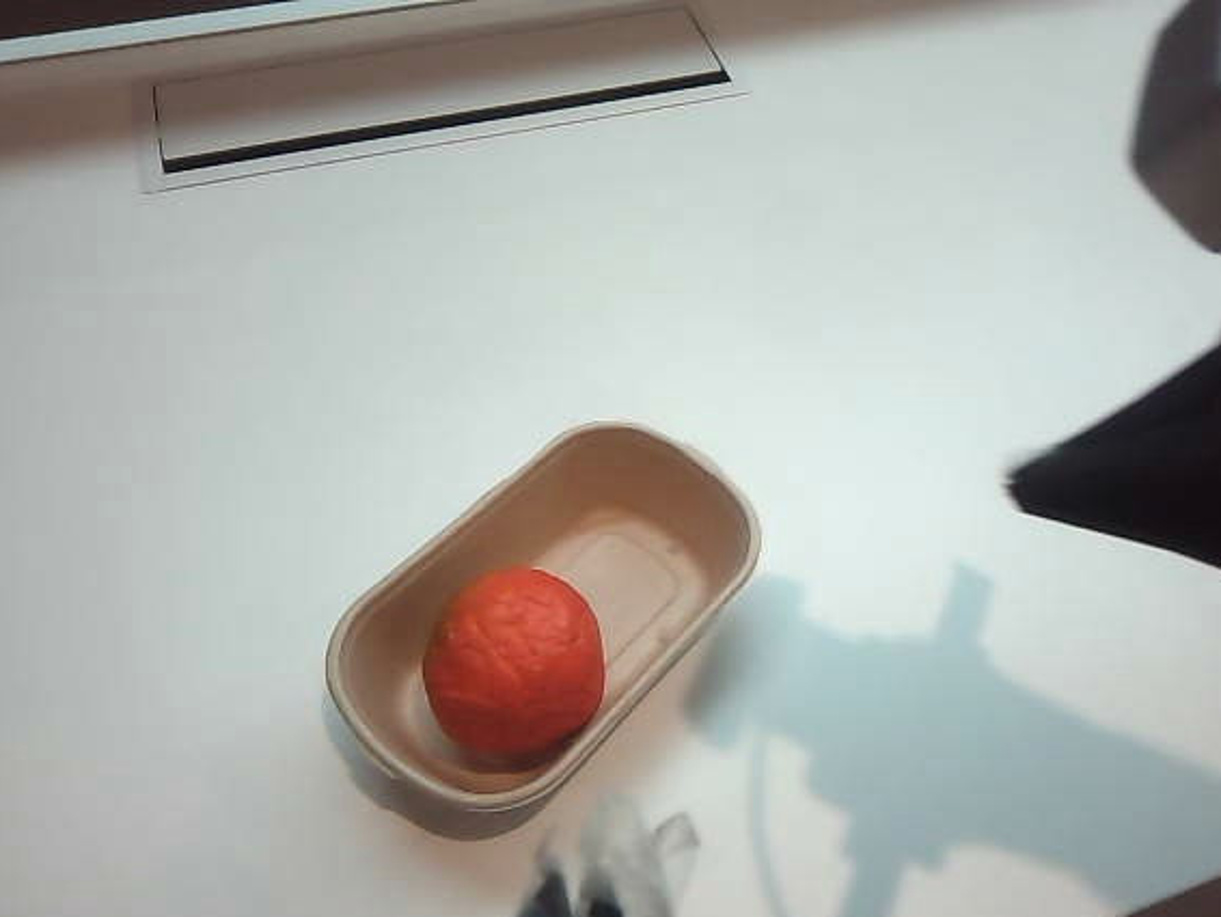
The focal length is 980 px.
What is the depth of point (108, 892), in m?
0.382
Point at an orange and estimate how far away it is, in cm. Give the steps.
Location: (512, 659)
Opposite edges: (513, 568), (513, 756)
Span in the image = 756 − 568 = 188 px
True span ≈ 7.3 cm
Distance from the camera = focal length × true span ÷ span in the image = 980 × 7.3 ÷ 188 = 38.1 cm
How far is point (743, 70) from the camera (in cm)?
69.2
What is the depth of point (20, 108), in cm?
63.1
